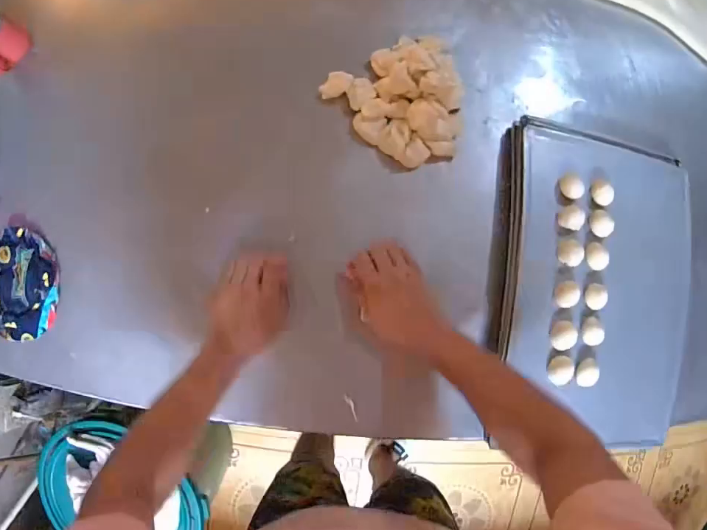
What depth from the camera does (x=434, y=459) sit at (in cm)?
142.9

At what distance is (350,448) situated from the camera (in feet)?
4.79

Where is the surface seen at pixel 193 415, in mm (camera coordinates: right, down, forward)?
(-181, 176, 479)

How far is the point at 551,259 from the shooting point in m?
0.59

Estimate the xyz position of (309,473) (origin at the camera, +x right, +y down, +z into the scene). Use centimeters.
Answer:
(-7.3, 39.1, 77.8)

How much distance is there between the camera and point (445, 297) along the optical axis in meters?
0.63

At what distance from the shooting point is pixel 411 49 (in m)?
0.59

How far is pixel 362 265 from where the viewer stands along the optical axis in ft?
1.89

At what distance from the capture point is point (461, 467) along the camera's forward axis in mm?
1446

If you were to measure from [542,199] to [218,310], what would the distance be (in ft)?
1.54

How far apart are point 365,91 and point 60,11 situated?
57.5cm

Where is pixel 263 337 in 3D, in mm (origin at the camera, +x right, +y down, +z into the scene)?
(-116, 95, 577)

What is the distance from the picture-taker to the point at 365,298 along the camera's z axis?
57.8 centimetres

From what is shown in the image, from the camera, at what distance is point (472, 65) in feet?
2.21

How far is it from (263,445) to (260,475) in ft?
0.38
